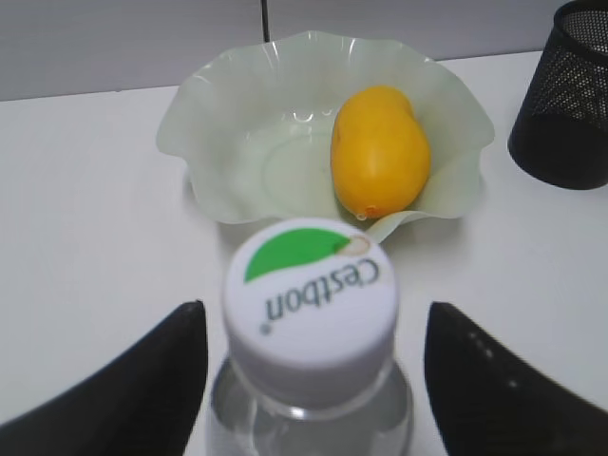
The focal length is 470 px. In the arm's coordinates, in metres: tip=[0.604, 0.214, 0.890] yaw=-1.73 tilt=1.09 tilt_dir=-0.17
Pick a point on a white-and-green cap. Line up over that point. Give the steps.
White-and-green cap: pixel (312, 290)
Going straight down, the gripper lands at: (314, 349)
Error right in the image ≈ -0.002 m
Error up in the image ≈ -0.007 m (measured parallel to the ground, though from here the point appears above the landing spot)
Image right, in the arm's axes = (cos(yaw), sin(yaw)) = (cos(-1.73), sin(-1.73)) = (-0.159, -0.987)
Image up, in the arm's axes = (-sin(yaw), cos(yaw)) = (0.987, -0.159)
Move = error right * image right + error up * image up = -0.002 * (-0.159, -0.987) + (-0.007) * (0.987, -0.159) = (-0.007, 0.003) m
New position = tip + move = (0.604, 0.214) + (-0.007, 0.003) = (0.597, 0.217) m
Length of the move = sqrt((-0.007)^2 + 0.003^2) = 0.008 m
Lined up already (within 0.02 m)? 0.008 < 0.02, so yes
